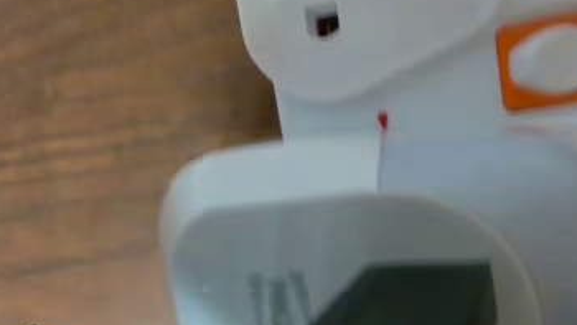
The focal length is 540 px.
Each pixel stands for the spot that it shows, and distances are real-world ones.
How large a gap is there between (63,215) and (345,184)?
0.119 metres

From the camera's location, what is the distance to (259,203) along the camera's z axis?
0.075 meters

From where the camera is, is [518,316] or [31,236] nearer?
[518,316]

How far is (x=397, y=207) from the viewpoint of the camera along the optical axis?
69 mm

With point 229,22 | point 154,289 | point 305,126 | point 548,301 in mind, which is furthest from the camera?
point 154,289

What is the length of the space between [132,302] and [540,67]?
12.8 cm

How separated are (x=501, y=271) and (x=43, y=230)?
0.472ft

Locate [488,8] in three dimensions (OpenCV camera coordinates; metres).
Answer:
(0.034, -0.026, 0.089)

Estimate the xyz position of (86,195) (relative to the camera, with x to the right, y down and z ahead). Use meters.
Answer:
(-0.059, 0.010, 0.159)

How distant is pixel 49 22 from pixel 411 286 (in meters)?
0.135

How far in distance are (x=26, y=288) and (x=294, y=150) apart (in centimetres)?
13.3

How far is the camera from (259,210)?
7.5 centimetres

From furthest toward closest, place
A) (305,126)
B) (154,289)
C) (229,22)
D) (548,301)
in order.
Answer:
(154,289) > (229,22) > (305,126) > (548,301)

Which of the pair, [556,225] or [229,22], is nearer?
[556,225]

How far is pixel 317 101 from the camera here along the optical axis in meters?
0.102

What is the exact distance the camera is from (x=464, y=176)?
69 mm

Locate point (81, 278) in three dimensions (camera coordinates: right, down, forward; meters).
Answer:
(-0.063, 0.035, 0.165)

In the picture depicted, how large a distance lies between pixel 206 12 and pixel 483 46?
7.4 centimetres

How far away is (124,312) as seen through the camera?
6.37 inches

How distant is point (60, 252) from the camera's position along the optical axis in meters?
0.166

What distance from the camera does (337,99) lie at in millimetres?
101

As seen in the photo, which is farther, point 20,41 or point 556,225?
point 20,41

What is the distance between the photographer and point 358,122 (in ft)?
0.334
